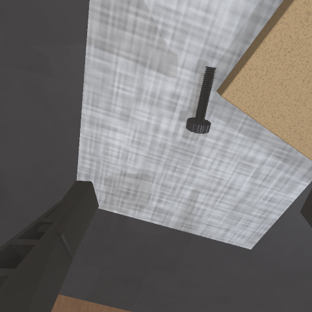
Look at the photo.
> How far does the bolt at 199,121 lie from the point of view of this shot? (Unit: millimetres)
Somewhere near 179 mm.
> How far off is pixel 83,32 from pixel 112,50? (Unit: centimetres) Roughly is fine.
Around 3 cm, point to point.
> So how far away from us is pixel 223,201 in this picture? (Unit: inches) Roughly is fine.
The depth is 10 in.
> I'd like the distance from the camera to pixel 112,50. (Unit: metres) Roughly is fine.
It's 0.17 m away.
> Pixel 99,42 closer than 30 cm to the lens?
yes
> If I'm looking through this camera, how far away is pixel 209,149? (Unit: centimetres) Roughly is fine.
It's about 21 cm away.
